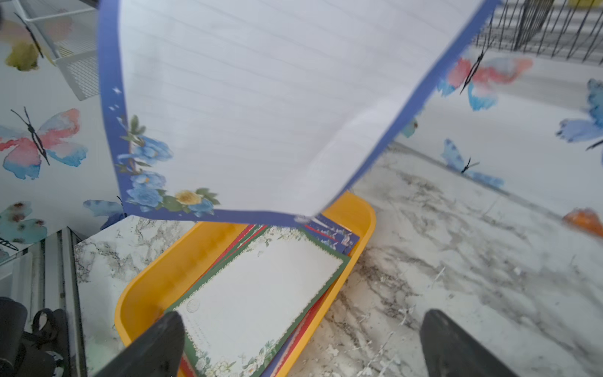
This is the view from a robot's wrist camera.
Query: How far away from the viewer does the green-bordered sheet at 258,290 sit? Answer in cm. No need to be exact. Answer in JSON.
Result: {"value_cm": 40}
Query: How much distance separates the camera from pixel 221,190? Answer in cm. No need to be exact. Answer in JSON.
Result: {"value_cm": 16}
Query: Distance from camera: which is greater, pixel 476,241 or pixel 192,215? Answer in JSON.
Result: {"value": "pixel 476,241"}
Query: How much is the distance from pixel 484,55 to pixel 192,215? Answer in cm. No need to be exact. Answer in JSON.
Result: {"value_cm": 54}
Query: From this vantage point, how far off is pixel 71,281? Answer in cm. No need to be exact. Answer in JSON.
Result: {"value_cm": 44}
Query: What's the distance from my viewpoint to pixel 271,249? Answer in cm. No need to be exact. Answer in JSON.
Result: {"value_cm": 45}
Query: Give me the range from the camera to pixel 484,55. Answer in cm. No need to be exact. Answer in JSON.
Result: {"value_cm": 45}
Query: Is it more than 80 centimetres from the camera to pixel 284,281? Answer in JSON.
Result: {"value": false}
